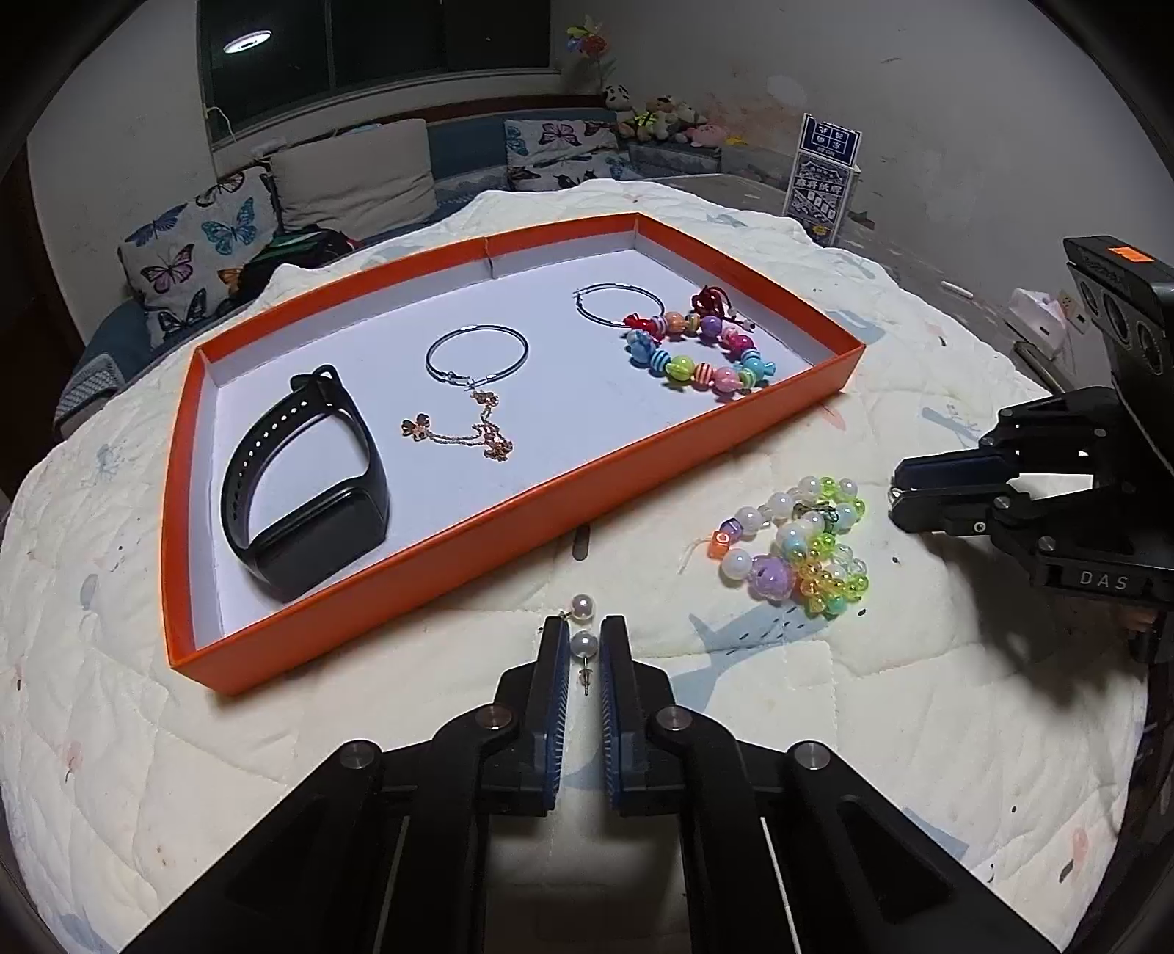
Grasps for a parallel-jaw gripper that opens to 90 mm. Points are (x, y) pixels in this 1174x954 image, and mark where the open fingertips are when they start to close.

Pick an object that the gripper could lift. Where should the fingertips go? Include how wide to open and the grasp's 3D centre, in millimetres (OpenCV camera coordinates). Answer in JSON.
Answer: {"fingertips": [[645, 404], [708, 347]], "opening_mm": 60, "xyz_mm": [41, -61, 191]}

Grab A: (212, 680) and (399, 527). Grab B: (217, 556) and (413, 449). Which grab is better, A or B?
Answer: B

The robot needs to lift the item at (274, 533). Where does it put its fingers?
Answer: [[215, 525], [393, 420]]

